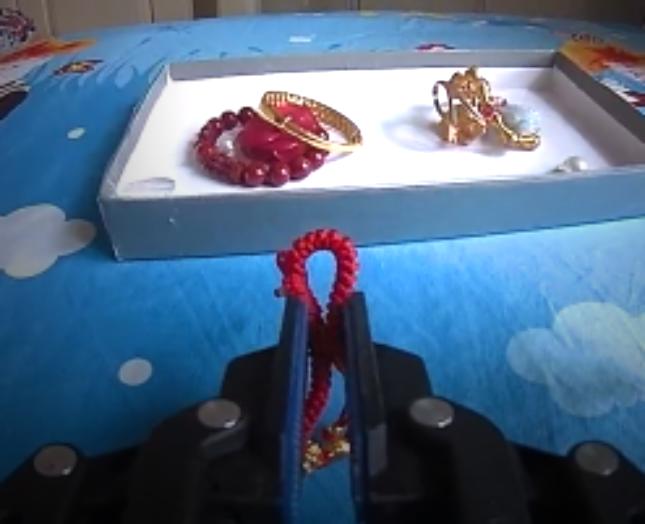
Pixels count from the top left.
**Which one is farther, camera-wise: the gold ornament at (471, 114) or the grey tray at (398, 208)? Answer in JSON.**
{"value": "gold ornament"}

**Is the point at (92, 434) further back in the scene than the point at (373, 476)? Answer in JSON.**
{"value": true}

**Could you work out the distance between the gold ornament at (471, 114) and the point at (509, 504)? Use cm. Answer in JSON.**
{"value_cm": 25.1}

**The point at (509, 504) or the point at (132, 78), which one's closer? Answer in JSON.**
{"value": "point at (509, 504)"}

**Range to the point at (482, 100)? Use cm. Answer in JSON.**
{"value_cm": 28.1}

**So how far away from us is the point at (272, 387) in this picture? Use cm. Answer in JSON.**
{"value_cm": 9.1}

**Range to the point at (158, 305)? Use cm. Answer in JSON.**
{"value_cm": 20.8}

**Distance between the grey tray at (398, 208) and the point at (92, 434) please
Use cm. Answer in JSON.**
{"value_cm": 14.7}

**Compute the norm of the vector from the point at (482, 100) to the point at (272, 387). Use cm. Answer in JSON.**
{"value_cm": 24.2}

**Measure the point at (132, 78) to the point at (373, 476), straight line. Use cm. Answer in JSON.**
{"value_cm": 41.3}

